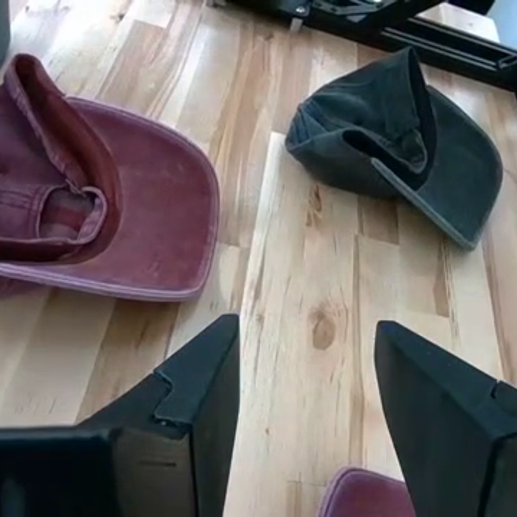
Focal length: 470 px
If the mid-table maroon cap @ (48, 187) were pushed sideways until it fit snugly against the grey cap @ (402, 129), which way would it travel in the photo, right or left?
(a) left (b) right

(b) right

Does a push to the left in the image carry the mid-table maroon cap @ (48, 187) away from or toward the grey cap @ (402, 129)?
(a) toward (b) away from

(b) away from

